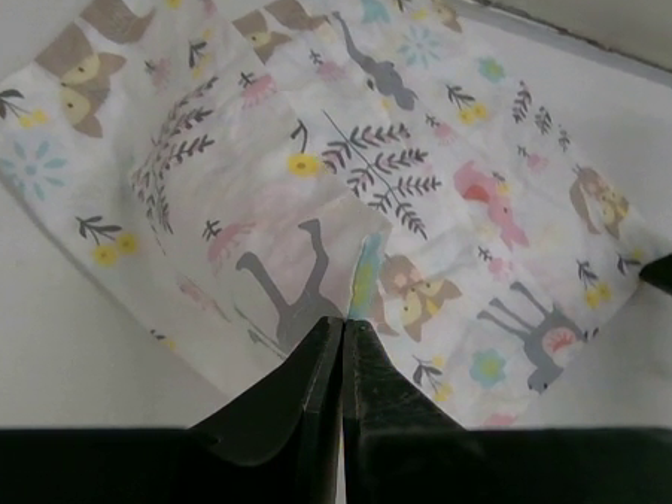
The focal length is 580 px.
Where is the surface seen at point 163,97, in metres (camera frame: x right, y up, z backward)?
(-0.113, 0.101, -0.388)

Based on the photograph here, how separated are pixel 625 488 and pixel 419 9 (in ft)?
1.70

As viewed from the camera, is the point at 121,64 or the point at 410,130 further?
the point at 410,130

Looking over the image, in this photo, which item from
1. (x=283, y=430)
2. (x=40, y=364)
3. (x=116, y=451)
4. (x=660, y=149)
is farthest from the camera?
(x=660, y=149)

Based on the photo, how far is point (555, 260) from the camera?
16.96 inches

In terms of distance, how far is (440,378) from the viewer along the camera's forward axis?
37.3 cm

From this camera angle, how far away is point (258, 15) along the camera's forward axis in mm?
449

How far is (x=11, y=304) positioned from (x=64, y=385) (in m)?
0.06

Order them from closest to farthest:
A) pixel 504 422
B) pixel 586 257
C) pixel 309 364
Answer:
pixel 309 364 < pixel 504 422 < pixel 586 257

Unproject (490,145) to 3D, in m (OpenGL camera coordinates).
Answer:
(0.123, 0.084, -0.458)

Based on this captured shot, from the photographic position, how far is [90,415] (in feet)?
1.04

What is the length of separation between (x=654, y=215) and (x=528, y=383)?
0.662ft

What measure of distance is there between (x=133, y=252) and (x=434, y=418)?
30.5 cm

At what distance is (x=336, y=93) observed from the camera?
43.9 centimetres

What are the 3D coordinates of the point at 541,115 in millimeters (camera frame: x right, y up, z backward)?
(174, 115, -486)

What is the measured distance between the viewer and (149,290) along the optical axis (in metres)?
0.35

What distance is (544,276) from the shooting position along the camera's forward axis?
0.42 metres

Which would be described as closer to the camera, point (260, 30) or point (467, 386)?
point (467, 386)

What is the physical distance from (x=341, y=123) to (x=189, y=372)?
207mm

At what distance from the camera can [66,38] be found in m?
0.40

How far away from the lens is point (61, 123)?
0.38 metres

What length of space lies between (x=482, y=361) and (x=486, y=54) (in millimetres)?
269
